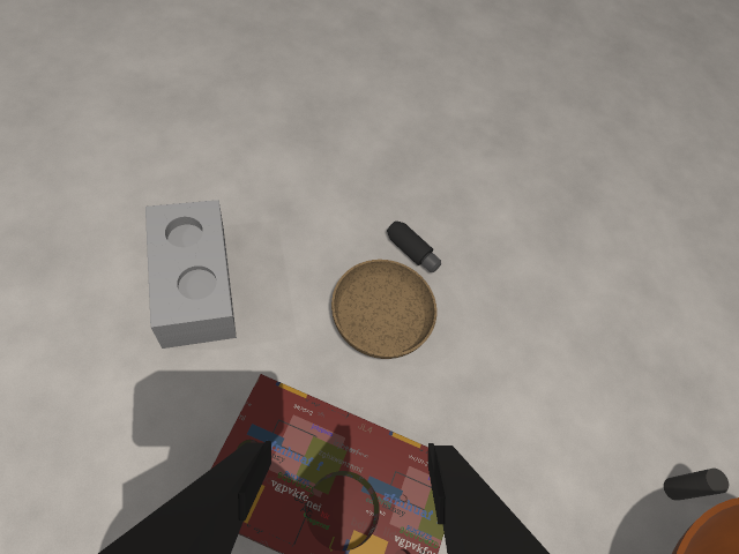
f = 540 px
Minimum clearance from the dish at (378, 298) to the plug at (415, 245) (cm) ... 1.5
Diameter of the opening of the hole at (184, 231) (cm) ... 2.8
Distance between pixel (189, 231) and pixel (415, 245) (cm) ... 18.4
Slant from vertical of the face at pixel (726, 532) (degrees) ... 29
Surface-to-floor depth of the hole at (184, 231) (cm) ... 1.1
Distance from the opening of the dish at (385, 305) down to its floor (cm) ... 1.5
